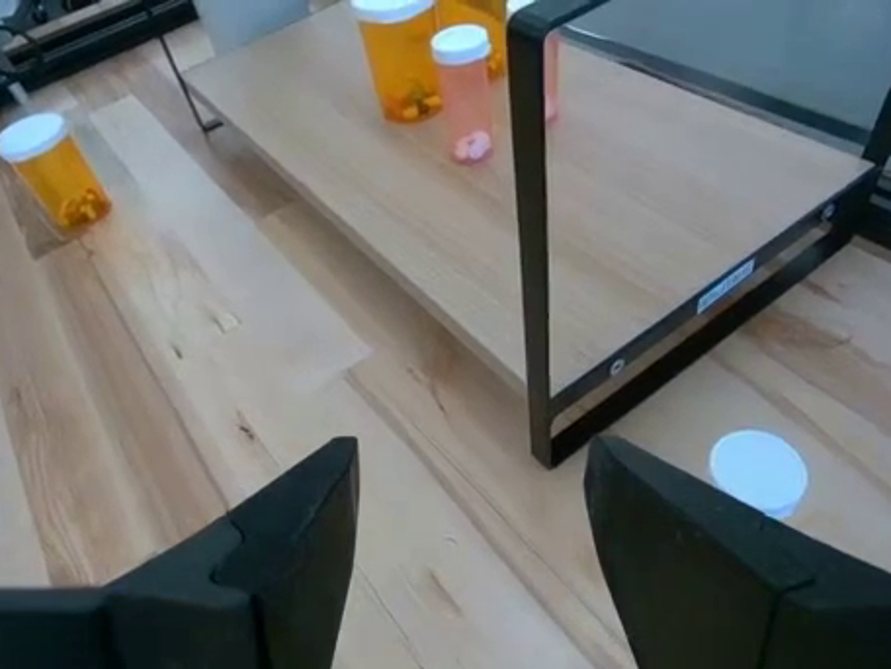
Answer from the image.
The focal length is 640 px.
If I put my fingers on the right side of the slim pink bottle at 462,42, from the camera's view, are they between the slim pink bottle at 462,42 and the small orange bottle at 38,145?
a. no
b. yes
a

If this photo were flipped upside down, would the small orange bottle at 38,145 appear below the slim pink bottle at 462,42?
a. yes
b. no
b

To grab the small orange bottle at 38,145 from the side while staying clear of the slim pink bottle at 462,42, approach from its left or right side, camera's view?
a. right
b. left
b

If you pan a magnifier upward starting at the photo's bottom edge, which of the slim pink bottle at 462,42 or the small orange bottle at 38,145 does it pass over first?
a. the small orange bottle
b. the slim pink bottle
a

